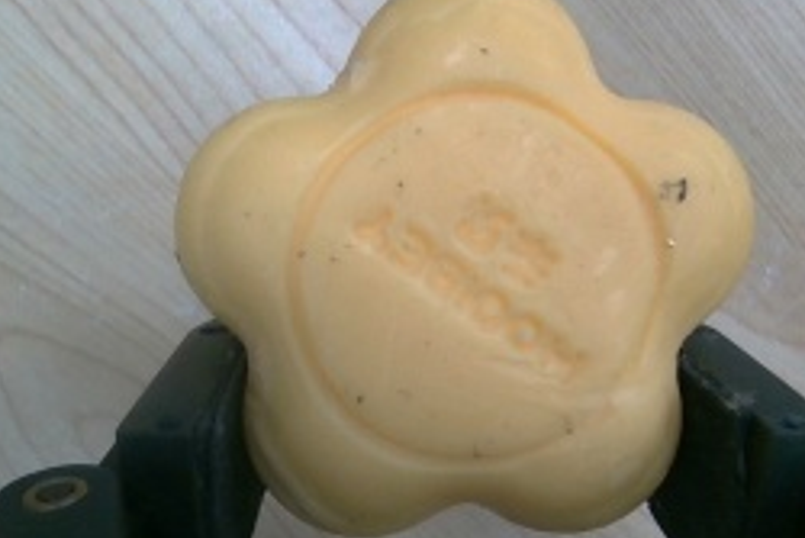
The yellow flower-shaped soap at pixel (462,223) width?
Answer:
Looks like 59mm.
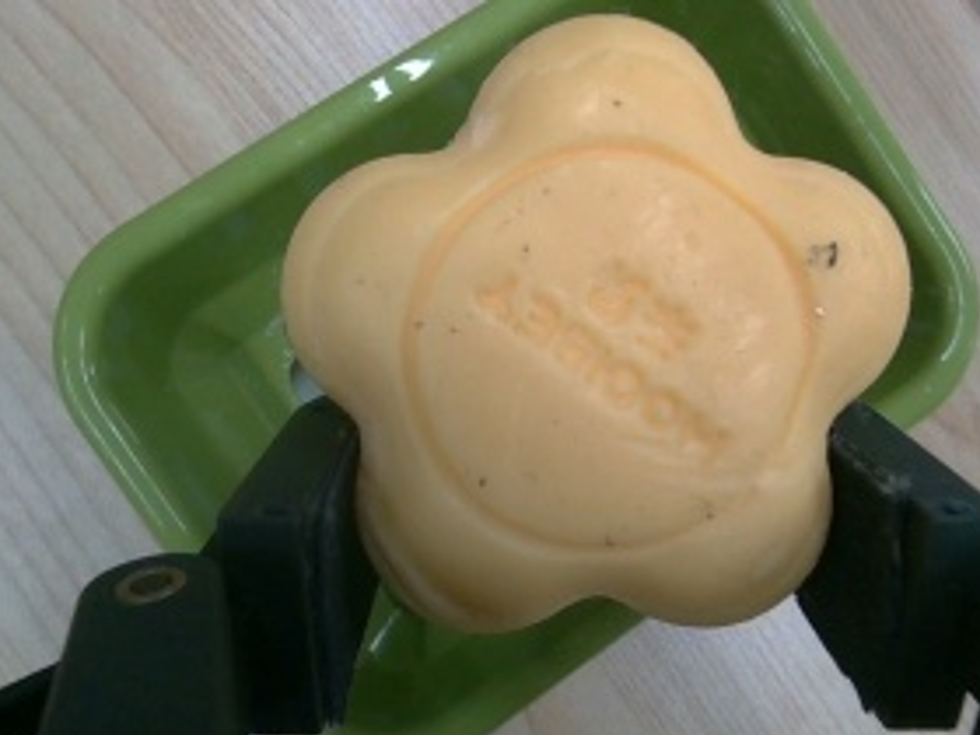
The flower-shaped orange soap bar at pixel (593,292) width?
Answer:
Looks like 59mm.
